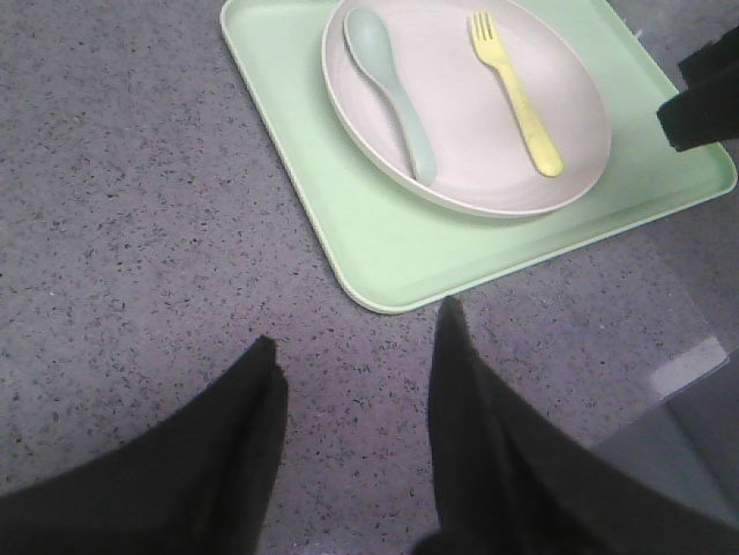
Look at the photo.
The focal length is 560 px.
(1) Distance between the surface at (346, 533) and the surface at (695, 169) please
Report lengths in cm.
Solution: Around 41.0 centimeters.
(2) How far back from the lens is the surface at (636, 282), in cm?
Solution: Around 40.9 centimeters.
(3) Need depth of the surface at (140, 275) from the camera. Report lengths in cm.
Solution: Around 31.0 centimeters.
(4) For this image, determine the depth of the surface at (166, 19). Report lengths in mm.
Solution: Around 403 millimeters.
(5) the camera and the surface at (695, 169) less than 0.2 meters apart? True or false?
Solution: False.
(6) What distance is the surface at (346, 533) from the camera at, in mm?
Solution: Around 278 millimeters.
